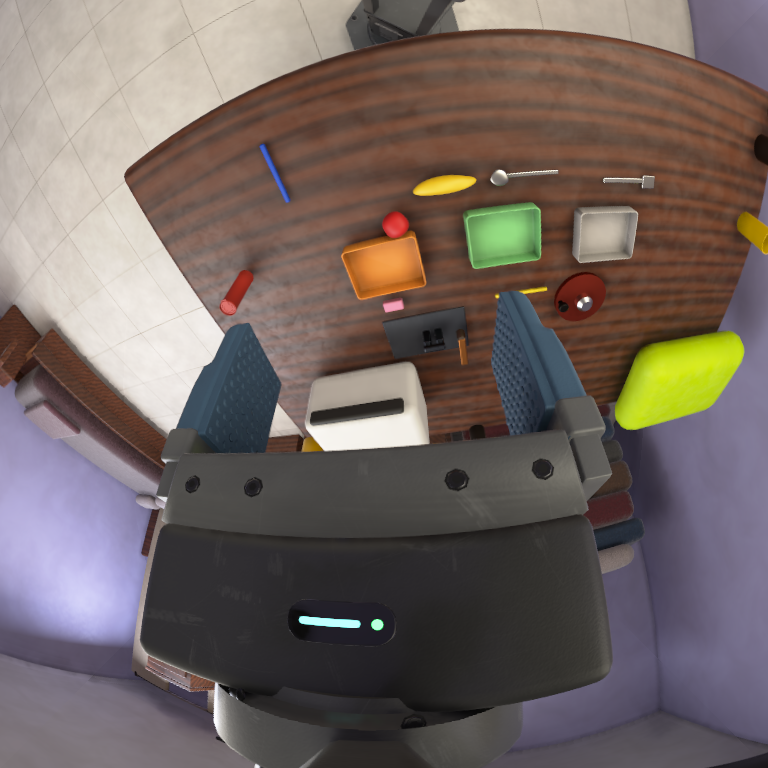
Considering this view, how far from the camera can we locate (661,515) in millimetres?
1716

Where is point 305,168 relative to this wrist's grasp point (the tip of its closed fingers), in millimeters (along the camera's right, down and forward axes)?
(-140, -375, 374)

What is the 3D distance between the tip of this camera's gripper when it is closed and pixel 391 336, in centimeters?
69.3

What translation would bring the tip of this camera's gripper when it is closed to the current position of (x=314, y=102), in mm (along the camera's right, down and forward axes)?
(-114, -457, 278)

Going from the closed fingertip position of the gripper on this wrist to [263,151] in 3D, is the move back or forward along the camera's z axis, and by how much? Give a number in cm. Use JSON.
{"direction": "forward", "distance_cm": 33.4}

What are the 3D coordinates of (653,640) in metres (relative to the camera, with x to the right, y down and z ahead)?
(2.151, 2.047, 1.432)

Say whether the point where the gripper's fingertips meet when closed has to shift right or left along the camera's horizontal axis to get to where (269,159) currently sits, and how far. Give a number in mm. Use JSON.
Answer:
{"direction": "left", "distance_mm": 203}

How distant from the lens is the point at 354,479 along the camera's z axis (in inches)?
2.56

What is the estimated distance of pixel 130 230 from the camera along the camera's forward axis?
48.37 inches

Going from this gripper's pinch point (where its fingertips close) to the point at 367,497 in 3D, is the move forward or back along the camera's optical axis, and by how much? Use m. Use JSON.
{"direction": "back", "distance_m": 0.068}

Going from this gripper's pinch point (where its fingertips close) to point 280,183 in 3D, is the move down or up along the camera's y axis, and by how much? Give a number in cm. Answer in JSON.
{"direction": "up", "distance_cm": 35.4}

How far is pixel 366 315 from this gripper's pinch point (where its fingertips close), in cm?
66.1

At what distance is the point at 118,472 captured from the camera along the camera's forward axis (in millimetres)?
2437

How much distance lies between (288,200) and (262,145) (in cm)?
12.2

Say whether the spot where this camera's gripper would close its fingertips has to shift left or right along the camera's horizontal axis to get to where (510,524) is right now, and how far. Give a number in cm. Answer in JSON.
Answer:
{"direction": "right", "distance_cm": 2.6}

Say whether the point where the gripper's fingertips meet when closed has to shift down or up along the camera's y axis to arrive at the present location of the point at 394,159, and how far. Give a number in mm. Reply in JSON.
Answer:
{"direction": "up", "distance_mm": 381}

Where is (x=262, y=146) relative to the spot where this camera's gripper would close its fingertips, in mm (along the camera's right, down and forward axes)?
(-213, -405, 326)

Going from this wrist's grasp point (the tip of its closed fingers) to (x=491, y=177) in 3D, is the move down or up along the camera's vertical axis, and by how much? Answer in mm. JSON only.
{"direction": "up", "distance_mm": 359}
